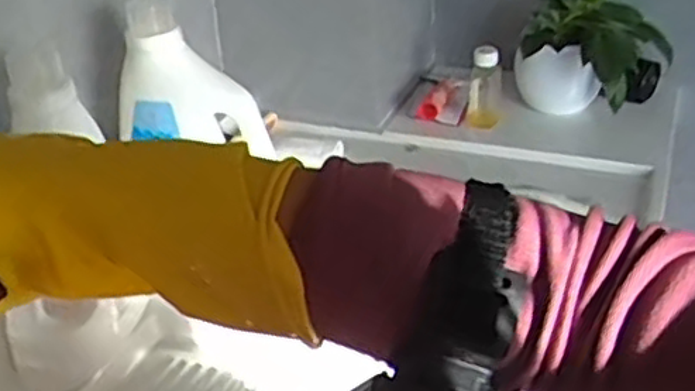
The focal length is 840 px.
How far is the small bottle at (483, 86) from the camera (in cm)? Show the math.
Endpoints: (491, 44), (481, 129)
Physical size ≈ 11.8 cm
Apparent size = √((491 - 481)² + (129 - 44)²) = 86 px
Depth = focal length × physical size / apparent size = 840 × 11.8 / 86 = 115.3 cm
